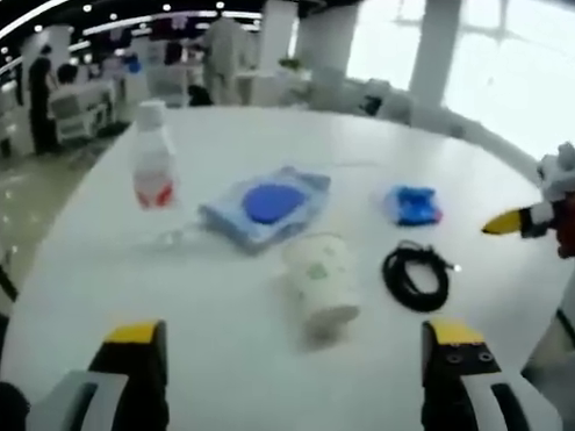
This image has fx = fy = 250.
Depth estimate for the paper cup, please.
23 centimetres
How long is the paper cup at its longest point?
9 centimetres
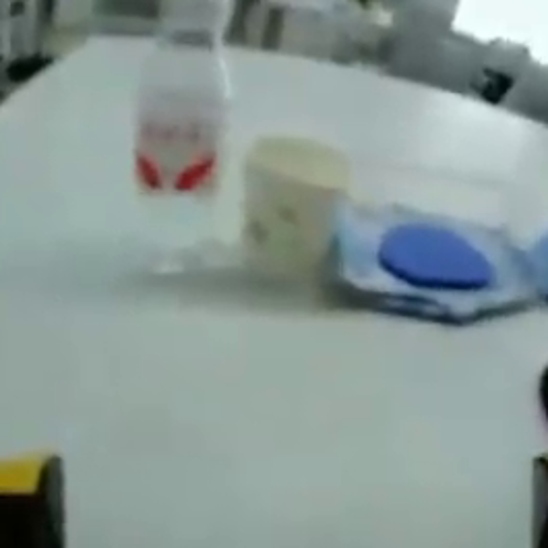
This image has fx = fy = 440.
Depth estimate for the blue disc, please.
34 centimetres
